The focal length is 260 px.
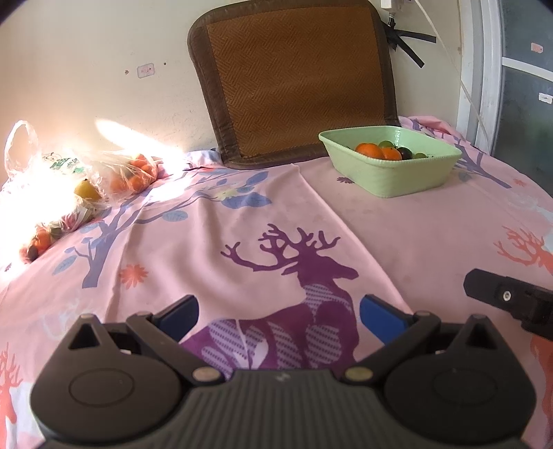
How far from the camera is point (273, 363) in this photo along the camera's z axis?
5.83 inches

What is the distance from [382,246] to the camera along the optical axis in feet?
0.737

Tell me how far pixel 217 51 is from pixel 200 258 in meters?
0.371

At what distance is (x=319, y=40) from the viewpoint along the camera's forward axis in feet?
1.225

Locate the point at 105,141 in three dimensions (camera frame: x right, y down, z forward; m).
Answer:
(-0.358, -0.196, 0.403)

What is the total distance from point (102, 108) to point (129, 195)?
20.2 centimetres

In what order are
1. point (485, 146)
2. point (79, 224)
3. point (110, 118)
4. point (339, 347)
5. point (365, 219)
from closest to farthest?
point (339, 347)
point (365, 219)
point (79, 224)
point (110, 118)
point (485, 146)

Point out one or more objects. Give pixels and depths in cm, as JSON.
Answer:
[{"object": "brown woven mat", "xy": [294, 79], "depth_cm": 41.3}, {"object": "light green basket", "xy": [397, 180], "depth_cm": 27.0}]

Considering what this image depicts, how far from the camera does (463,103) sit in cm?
49.8

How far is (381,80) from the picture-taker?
17.03 inches

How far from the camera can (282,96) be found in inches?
16.87

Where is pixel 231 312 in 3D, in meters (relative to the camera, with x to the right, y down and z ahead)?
(-0.037, 0.055, 0.181)

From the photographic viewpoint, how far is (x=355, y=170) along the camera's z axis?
310 millimetres

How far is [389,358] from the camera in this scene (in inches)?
2.55

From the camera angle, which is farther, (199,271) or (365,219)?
(365,219)

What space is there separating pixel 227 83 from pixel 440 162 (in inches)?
14.71

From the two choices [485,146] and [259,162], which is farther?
[485,146]

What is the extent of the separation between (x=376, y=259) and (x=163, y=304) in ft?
0.599
